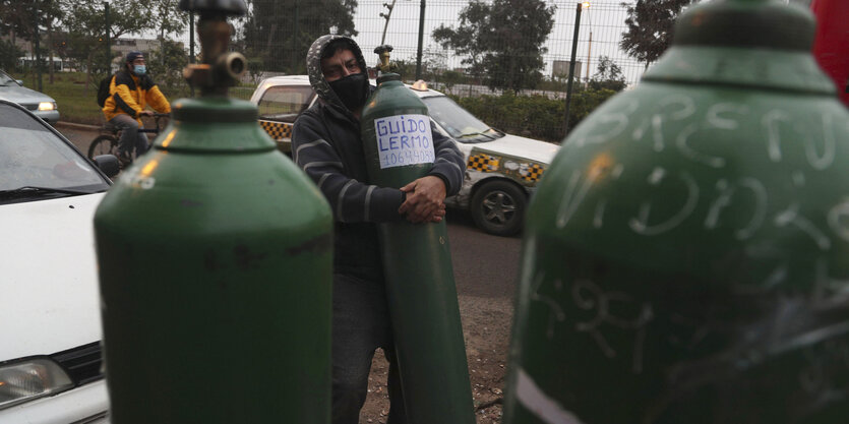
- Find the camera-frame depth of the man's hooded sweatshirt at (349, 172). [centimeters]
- 330.9 centimeters
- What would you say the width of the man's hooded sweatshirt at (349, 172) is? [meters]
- 0.487 meters
